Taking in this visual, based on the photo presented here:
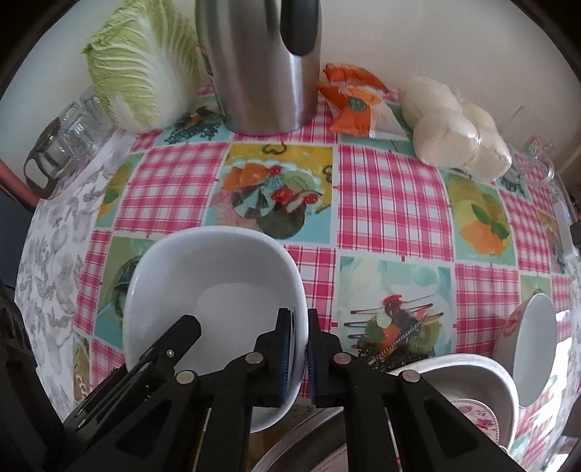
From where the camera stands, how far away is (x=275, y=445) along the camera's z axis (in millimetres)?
88

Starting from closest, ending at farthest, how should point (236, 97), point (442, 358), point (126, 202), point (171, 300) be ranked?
point (442, 358) < point (171, 300) < point (236, 97) < point (126, 202)

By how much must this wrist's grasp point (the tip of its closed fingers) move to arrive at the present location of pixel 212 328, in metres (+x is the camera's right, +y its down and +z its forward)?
(-0.064, 0.019, 0.029)

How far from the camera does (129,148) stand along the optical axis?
24.0 cm

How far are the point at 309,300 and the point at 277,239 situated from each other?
0.06 m

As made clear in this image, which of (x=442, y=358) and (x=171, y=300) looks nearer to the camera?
(x=442, y=358)

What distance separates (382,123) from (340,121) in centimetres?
5.0

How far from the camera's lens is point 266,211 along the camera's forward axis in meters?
0.20

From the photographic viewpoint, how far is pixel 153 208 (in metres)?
0.20

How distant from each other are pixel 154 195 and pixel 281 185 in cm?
14.2

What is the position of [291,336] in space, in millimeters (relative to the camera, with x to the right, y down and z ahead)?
(-1, 41, 109)

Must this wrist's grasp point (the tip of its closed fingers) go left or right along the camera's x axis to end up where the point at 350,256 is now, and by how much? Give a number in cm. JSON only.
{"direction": "right", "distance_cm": 4.6}

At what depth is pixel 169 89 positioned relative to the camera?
180mm

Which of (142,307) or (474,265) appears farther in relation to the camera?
(474,265)

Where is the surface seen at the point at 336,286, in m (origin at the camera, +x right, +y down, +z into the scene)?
(0.033, 0.025, 0.176)

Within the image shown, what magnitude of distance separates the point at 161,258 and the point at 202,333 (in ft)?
0.22

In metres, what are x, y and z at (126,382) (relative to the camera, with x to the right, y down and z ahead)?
(-0.074, 0.056, 0.065)

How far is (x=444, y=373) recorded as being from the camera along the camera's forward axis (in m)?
0.10

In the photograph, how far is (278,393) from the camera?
0.06m

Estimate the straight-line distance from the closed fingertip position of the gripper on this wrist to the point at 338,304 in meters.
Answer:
0.05

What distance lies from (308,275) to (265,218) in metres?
0.06

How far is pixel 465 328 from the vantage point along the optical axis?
0.526ft

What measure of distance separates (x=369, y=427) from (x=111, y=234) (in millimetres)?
286

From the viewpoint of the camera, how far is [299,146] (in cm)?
22.3

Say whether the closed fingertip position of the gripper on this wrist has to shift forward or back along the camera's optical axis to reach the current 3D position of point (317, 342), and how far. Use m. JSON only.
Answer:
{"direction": "back", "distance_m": 0.039}

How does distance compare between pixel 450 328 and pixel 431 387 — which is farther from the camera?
pixel 450 328

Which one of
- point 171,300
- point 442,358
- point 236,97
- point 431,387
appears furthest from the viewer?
point 236,97
